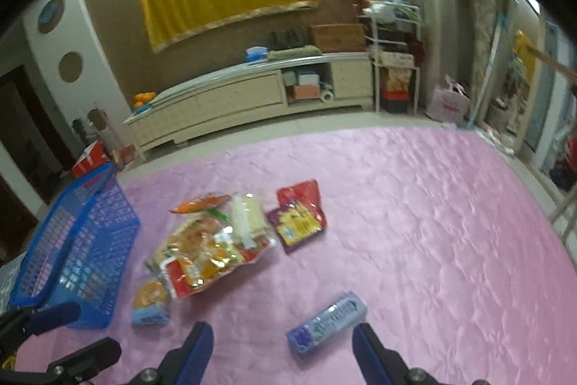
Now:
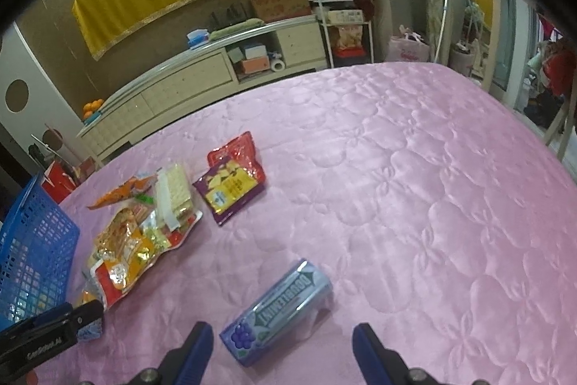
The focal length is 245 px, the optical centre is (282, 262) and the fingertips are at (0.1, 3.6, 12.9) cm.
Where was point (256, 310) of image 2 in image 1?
[316, 321]
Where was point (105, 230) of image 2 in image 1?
[178, 233]
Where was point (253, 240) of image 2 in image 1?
[313, 271]
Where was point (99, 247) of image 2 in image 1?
[171, 245]
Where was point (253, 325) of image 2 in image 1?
[312, 331]
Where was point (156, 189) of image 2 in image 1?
[232, 210]
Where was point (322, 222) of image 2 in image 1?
[364, 267]
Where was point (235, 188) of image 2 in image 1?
[302, 228]
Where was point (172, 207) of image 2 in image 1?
[249, 230]
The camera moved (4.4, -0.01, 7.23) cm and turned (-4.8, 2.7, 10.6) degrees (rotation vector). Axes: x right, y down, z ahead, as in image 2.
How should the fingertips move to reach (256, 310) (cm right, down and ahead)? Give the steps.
In image 1: (316, 321)
Lens distortion: small
Corrected for the turn = (316, 321) rotated by (4.8, -2.7, -10.6) degrees = (312, 293)
Parallax in x = 312 - 256 = 56 px
Pixels from centre = 312 - 282 = 30 px
Depth = (focal length * move right - pixels from centre * move ahead) / parallax = (245 * 4.4 - 30 * 7.23) / 56 = (1078 - 216.9) / 56 = 861.1 / 56 = 15.4 cm
Right of the camera = (x - centre x) * depth / focal length = (256 - 282) * 15.4 / 245 = -1.6 cm
Down from the camera = (y - centre y) * depth / focal length = (310 - 262) * 15.4 / 245 = 3.0 cm
Offset = (right, down, depth) - fingertips = (-1.6, 3.0, 15.4) - (0.1, 3.6, 12.9) = (-1.7, -0.6, 2.5) cm
Would closing now pinch that exact spot? no
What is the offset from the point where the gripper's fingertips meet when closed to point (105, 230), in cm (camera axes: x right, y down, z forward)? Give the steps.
In image 1: (178, 233)
Lens distortion: too large to triangulate
Depth: about 23.3 cm
Right of the camera: about -21.0 cm
Down from the camera: about -3.7 cm
Offset = (right, down, depth) - fingertips = (-21.0, -3.7, 23.3) - (0.1, 3.6, 12.9) = (-21.1, -7.3, 10.4) cm
Would closing now pinch that exact spot? no
